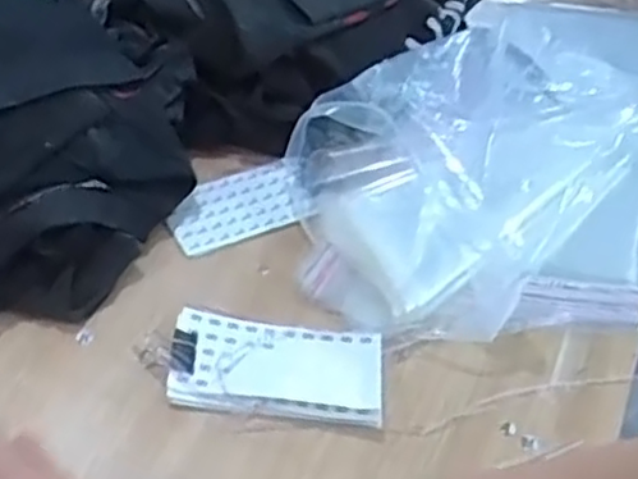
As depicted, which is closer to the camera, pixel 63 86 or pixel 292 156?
pixel 63 86

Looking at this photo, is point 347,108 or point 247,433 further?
point 347,108

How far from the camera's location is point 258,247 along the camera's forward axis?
0.66 metres

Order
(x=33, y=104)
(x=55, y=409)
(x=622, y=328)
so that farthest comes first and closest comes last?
1. (x=622, y=328)
2. (x=33, y=104)
3. (x=55, y=409)

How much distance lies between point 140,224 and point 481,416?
0.917 ft

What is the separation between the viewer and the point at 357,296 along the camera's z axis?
0.63 metres

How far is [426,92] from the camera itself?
65.9 centimetres

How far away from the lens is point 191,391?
1.815ft

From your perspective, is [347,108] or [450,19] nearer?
[347,108]

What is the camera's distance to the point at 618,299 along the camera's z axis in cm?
67.7

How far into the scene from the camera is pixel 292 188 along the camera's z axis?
70.2 centimetres

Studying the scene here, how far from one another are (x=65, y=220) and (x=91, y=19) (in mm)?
219

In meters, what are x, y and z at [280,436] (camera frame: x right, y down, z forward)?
(-0.026, 0.128, 0.556)

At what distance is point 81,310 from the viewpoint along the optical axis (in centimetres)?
59.0

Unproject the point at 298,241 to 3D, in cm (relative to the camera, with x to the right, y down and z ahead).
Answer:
(-1.7, 0.1, 66.2)

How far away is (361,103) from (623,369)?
0.27m

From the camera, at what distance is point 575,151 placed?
718mm

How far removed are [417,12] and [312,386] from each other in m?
0.39

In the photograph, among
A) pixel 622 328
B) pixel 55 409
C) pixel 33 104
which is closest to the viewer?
pixel 55 409

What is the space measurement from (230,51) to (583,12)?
44.5 cm

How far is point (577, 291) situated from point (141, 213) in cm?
33.6

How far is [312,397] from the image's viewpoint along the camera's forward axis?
559 mm

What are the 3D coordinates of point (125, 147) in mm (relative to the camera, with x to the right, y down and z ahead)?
(-147, -70, 627)
